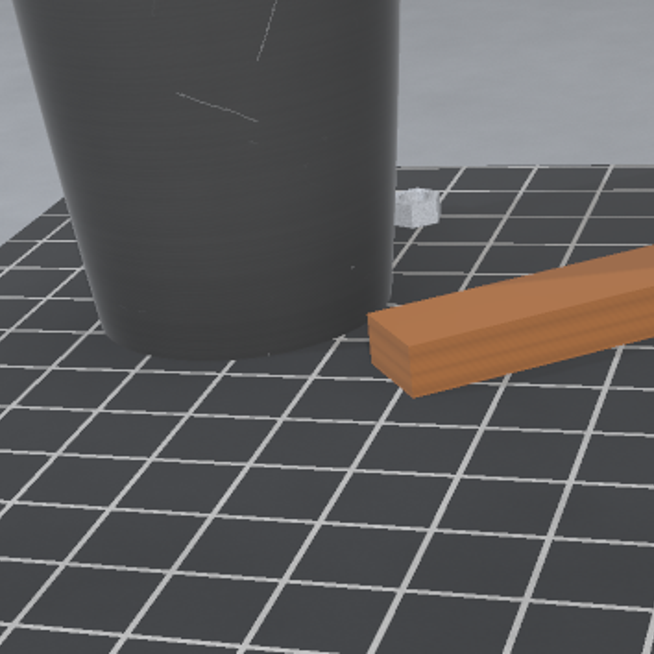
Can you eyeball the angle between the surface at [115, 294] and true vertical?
approximately 7°

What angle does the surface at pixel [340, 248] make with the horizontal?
approximately 83°

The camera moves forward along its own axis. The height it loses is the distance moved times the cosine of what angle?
approximately 68°

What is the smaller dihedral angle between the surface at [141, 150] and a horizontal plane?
approximately 84°

